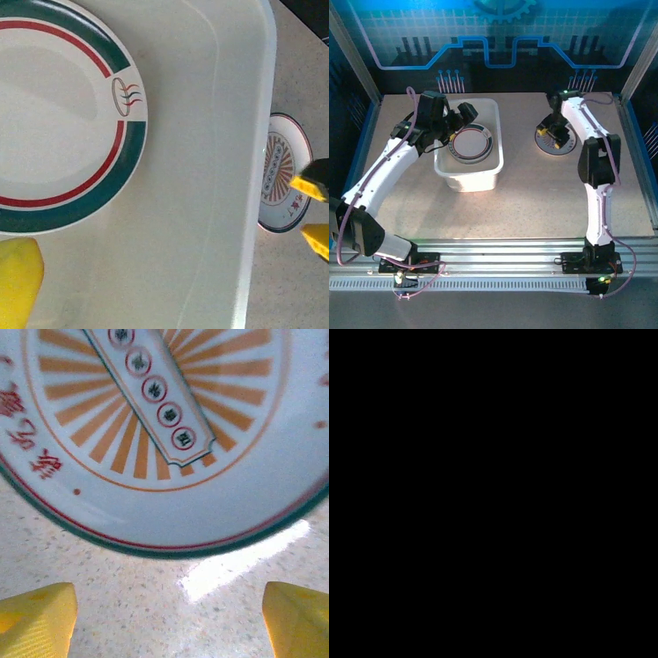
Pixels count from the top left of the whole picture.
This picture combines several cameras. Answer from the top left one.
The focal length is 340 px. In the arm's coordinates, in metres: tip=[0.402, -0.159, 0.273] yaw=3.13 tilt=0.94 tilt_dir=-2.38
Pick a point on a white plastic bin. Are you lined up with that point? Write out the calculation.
White plastic bin: at (219, 90)
Where the gripper would land, going straight down: (9, 205)
Gap right in the picture ≈ 0.122 m
Gap up in the picture ≈ 0.089 m
Picture right, in the arm's axes = (cos(yaw), sin(yaw)) = (cos(3.13), sin(3.13)) = (-1.000, 0.012)
Picture up, in the arm's axes = (-sin(yaw), cos(yaw)) = (-0.012, -1.000)
Move = gap right × picture right + gap up × picture up = 0.122 × (-1.000, 0.012) + 0.089 × (-0.012, -1.000) = (-0.123, -0.088) m
Target = tip + move = (0.402, -0.159) + (-0.123, -0.088) = (0.279, -0.247) m
Distance to move = √((-0.123)² + (-0.088)²) = 0.151 m
Lined up (within 0.02 m)? 0.151 ≥ 0.02, so no
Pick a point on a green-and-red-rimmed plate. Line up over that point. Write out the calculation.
Green-and-red-rimmed plate: at (25, 107)
Where the gripper would land, going straight down: (9, 205)
Gap right in the picture ≈ 0.008 m
Gap up in the picture ≈ 0.073 m
Picture right, in the arm's axes = (cos(yaw), sin(yaw)) = (cos(3.13), sin(3.13)) = (-1.000, 0.012)
Picture up, in the arm's axes = (-sin(yaw), cos(yaw)) = (-0.012, -1.000)
Move = gap right × picture right + gap up × picture up = 0.008 × (-1.000, 0.012) + 0.073 × (-0.012, -1.000) = (-0.009, -0.073) m
Target = tip + move = (0.402, -0.159) + (-0.009, -0.073) = (0.393, -0.232) m
Distance to move = √((-0.009)² + (-0.073)²) = 0.074 m
Lined up already (within 0.02 m)? 0.074 ≥ 0.02, so no
